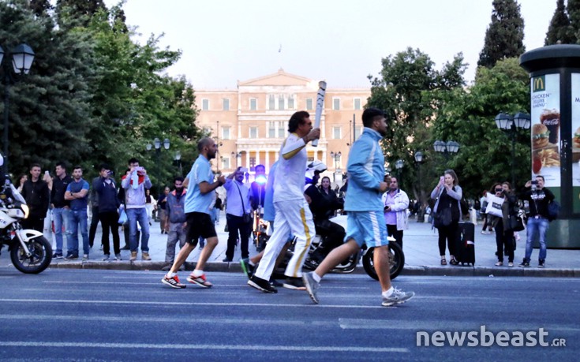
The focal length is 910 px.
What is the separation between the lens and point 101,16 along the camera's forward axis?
4941 cm

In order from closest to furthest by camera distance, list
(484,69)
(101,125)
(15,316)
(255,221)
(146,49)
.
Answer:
(15,316) < (255,221) < (101,125) < (146,49) < (484,69)

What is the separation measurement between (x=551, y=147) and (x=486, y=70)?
1657 inches

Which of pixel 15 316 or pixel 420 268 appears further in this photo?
pixel 420 268

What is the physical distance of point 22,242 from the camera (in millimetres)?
13328

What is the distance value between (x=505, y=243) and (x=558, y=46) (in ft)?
21.6

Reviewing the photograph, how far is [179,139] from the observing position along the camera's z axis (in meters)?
59.4

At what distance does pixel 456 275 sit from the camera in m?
15.6

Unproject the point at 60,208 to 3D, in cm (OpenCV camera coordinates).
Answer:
(-442, 53, 1758)

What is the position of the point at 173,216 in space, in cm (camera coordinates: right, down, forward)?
(-212, 64, 1653)

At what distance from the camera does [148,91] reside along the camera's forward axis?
49594 millimetres

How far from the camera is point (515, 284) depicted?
12.9 meters

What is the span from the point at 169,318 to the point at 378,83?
6211cm

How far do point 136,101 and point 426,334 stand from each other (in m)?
38.8

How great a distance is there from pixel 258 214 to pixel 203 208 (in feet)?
32.8

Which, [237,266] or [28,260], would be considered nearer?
[28,260]

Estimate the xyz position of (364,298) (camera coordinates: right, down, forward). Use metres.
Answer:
(0.82, 1.29, 10.04)

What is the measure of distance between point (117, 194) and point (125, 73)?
2531cm

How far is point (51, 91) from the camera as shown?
1230 inches

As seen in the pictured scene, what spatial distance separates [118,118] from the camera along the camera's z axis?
3997 centimetres

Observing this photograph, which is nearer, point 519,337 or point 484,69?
point 519,337

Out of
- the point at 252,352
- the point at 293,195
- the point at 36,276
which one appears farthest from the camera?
the point at 36,276

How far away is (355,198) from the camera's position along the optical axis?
9156 millimetres
